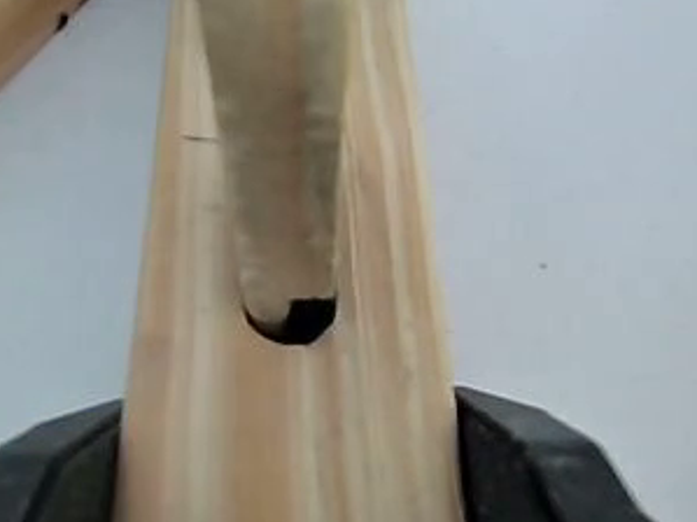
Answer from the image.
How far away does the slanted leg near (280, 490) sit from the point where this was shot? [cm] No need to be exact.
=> Around 8 centimeters.
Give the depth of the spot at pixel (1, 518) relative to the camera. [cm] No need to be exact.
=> The spot at pixel (1, 518) sits about 6 centimeters away.
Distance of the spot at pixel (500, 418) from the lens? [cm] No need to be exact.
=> The depth is 8 centimeters.
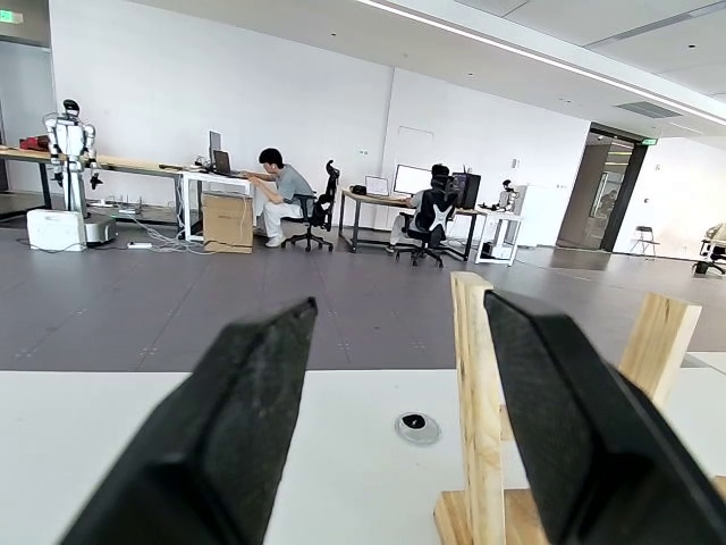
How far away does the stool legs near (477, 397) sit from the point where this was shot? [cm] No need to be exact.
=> Around 22 centimeters.
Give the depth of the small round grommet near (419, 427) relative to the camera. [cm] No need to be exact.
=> The small round grommet near (419, 427) sits about 42 centimeters away.
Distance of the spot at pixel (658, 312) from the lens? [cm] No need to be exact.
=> The depth is 25 centimeters.
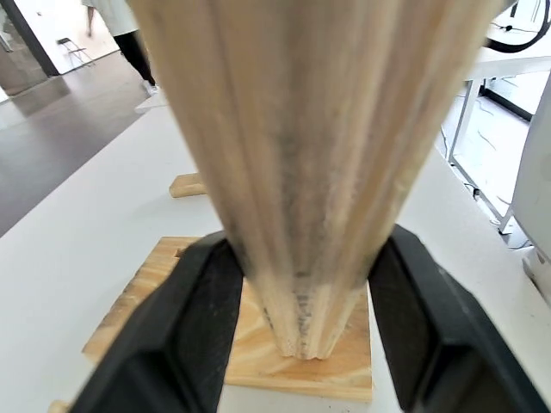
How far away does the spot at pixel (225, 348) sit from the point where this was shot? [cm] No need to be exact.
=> Around 7 centimeters.
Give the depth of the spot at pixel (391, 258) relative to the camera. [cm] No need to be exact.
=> The spot at pixel (391, 258) sits about 7 centimeters away.
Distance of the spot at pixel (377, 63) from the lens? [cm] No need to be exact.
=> The depth is 4 centimeters.
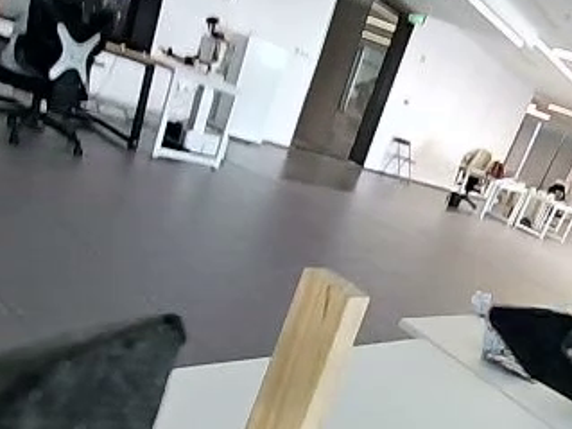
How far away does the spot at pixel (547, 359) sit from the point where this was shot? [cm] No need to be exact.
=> Around 18 centimeters.
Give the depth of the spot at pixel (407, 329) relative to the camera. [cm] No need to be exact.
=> The spot at pixel (407, 329) sits about 81 centimeters away.
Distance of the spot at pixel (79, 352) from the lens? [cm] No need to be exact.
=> The depth is 7 centimeters.
